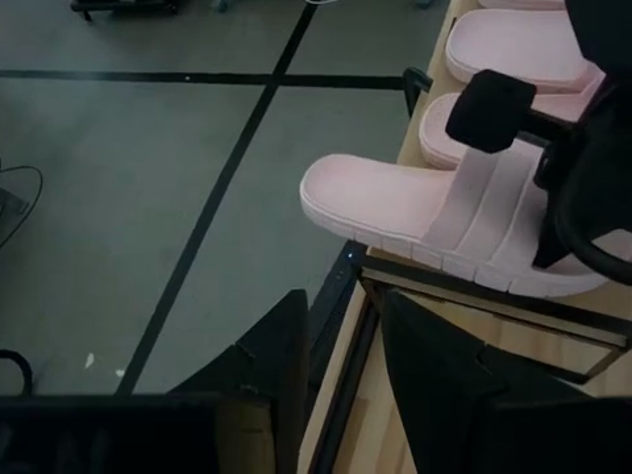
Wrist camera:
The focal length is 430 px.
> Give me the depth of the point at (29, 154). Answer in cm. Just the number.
237
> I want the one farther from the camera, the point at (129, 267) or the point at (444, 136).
point at (129, 267)
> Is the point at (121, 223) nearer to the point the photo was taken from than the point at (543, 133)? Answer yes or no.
no
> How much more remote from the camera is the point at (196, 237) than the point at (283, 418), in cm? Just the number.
165
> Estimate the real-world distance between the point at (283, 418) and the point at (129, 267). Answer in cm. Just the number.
186
